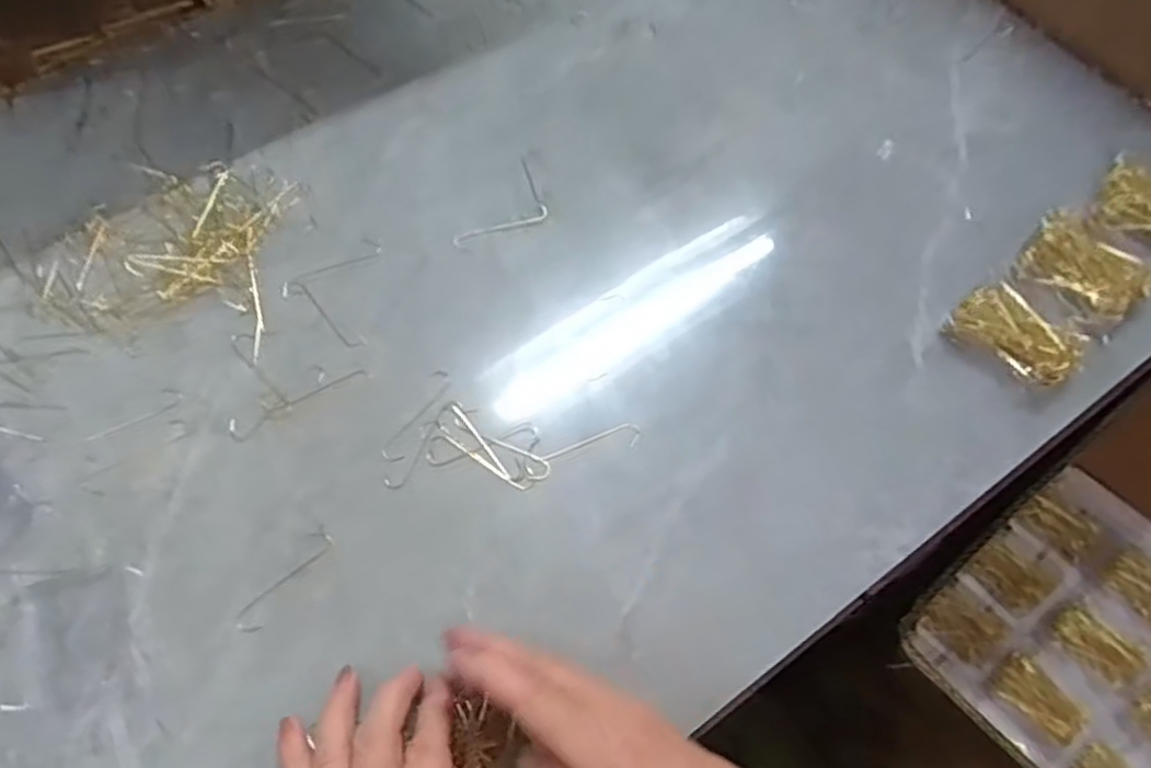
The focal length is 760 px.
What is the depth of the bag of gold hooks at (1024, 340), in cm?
45.4
